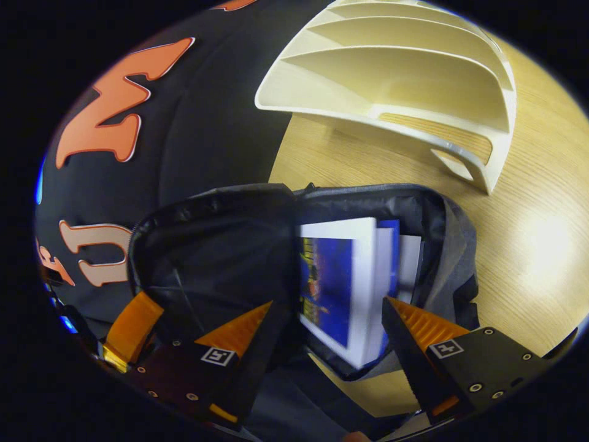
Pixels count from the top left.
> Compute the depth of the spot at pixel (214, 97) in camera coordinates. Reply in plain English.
The camera is 0.38 m from the spot at pixel (214, 97).
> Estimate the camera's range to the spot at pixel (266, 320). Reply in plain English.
0.11 m.
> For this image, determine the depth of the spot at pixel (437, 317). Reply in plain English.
0.08 m.
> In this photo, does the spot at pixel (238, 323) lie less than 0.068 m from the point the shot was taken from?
no
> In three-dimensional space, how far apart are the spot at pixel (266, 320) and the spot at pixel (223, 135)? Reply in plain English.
Looks like 0.50 m.
